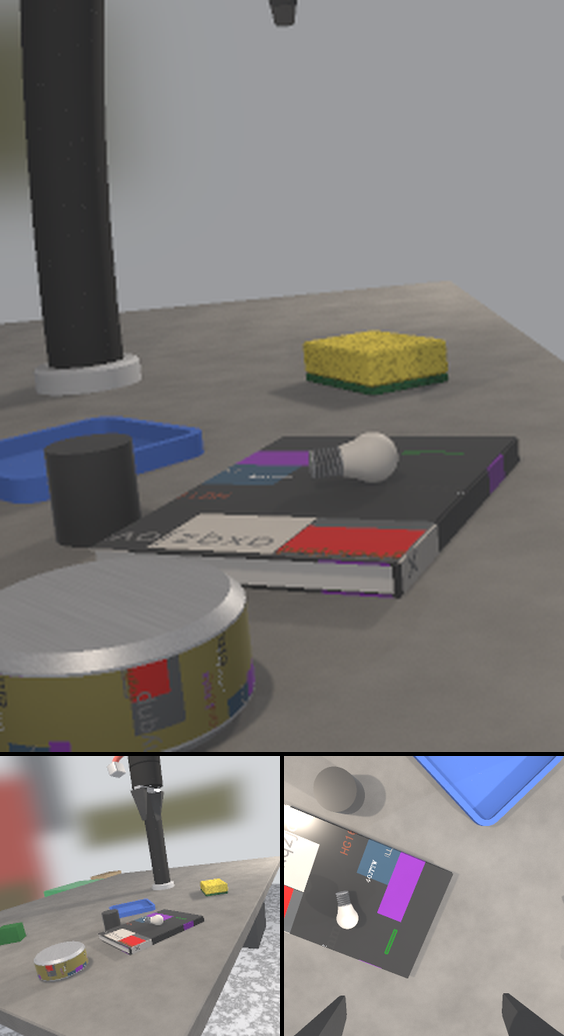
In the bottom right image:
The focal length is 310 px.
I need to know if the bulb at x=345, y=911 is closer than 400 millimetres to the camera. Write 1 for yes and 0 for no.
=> 1
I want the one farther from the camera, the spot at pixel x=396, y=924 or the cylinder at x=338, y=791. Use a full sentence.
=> When the spot at pixel x=396, y=924 and the cylinder at x=338, y=791 are compared by camera distance, the farther is the spot at pixel x=396, y=924.
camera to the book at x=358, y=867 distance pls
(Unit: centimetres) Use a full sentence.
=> The distance from the camera to the book at x=358, y=867 is 33.6 centimetres.
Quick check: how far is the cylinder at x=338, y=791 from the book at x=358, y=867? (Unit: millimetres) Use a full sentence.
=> distance from the cylinder at x=338, y=791 to the book at x=358, y=867 is roughly 81 millimetres
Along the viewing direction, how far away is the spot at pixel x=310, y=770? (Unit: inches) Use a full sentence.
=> Measured from the camera, the spot at pixel x=310, y=770 is 12.9 inches away.
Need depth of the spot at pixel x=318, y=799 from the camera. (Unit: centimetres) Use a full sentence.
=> In this image, the depth of the spot at pixel x=318, y=799 is roughly 29.3 centimetres.
